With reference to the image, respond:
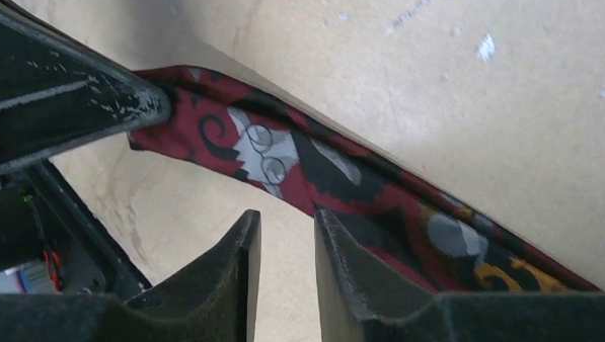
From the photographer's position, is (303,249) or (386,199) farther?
(303,249)

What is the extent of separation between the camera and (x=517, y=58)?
135 mm

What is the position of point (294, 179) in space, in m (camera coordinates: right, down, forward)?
(-0.004, 0.004, 0.184)

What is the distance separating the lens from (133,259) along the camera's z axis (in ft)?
0.980

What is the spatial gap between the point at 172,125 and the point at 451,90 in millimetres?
121

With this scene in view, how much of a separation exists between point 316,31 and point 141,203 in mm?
168

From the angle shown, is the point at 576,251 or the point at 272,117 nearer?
the point at 576,251

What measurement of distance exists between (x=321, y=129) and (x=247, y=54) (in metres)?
0.051

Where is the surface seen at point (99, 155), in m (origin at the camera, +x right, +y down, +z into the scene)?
(-0.137, -0.011, 0.293)

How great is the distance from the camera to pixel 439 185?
0.158m

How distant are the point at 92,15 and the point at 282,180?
0.555 feet

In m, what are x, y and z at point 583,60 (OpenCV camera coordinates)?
(0.079, -0.031, 0.125)

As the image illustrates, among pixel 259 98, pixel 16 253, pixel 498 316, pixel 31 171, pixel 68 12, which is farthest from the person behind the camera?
pixel 31 171

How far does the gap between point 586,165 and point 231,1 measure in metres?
0.151

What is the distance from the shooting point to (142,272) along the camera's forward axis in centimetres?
29.5

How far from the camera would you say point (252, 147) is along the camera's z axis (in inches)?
7.38

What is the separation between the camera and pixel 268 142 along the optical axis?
184 millimetres

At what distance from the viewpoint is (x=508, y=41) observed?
13.5 centimetres

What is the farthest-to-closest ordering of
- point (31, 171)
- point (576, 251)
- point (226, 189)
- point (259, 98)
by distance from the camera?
1. point (31, 171)
2. point (226, 189)
3. point (259, 98)
4. point (576, 251)

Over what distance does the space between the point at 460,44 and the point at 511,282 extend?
0.260 feet

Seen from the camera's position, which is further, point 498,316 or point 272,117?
point 272,117

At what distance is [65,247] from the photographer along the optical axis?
330 mm

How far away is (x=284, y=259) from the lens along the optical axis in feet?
0.698
